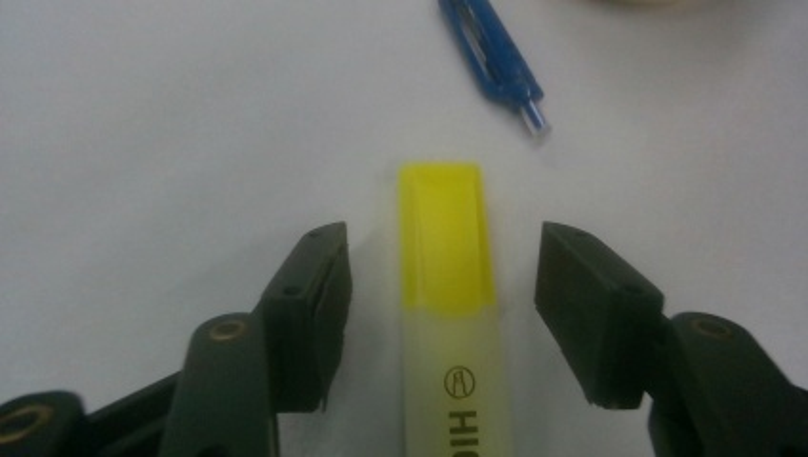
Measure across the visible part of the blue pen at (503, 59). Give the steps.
Actual span: about 1.6 cm
Endpoints: (474, 75), (520, 50)
Apparent span = sqrt((520 - 474)^2 + (75 - 50)^2) = 52 px
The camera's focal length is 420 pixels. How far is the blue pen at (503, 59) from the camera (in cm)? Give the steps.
Distance = focal length * actual span / apparent span = 420 * 1.6 / 52 = 12.9 cm
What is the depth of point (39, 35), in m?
0.131
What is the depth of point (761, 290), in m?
0.125
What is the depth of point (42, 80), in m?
0.126
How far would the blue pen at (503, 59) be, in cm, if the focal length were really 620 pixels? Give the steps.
Distance = focal length * actual span / apparent span = 620 * 1.6 / 52 = 19.1 cm
